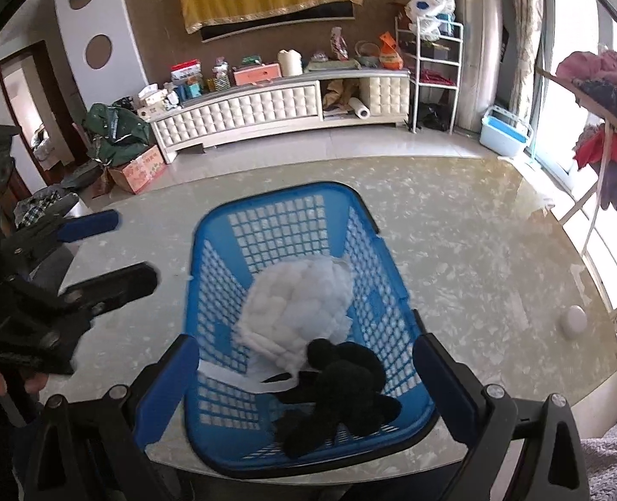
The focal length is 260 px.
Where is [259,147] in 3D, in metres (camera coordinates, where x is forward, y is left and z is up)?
(1.557, 0.310, 0.655)

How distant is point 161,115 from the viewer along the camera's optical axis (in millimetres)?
1323

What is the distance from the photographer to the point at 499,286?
1.050ft

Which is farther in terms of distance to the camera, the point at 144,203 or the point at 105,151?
the point at 105,151

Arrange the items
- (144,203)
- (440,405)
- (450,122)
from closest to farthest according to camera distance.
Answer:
(440,405), (144,203), (450,122)

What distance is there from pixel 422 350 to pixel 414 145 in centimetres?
160.8

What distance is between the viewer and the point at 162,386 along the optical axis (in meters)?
0.071

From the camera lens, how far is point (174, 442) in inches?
8.95

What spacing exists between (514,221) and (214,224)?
0.530 m

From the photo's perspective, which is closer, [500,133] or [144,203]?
[144,203]

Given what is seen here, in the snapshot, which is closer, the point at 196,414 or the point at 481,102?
the point at 196,414

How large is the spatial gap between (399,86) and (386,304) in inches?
64.84

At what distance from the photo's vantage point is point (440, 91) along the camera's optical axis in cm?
149.8

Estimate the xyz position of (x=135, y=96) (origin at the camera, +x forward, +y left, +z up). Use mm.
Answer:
(1454, 1332, 1215)

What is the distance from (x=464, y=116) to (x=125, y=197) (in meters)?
2.389

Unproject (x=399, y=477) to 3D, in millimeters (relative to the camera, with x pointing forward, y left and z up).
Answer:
(183, -96, -232)

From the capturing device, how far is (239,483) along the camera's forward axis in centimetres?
19.6

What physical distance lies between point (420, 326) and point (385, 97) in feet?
5.467

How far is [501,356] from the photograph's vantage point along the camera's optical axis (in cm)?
25.3

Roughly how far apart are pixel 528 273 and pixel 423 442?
1.052ft

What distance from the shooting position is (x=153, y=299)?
37.3 cm

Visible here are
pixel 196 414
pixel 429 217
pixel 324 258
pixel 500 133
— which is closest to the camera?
pixel 196 414

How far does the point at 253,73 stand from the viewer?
124.8 centimetres
